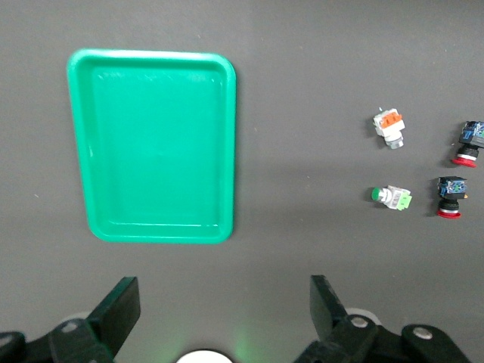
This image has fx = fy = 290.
Q: Determine whether the green tray at (x=153, y=113) is within 30 centimeters of the end-effector fingertips. (yes/no)
A: No.
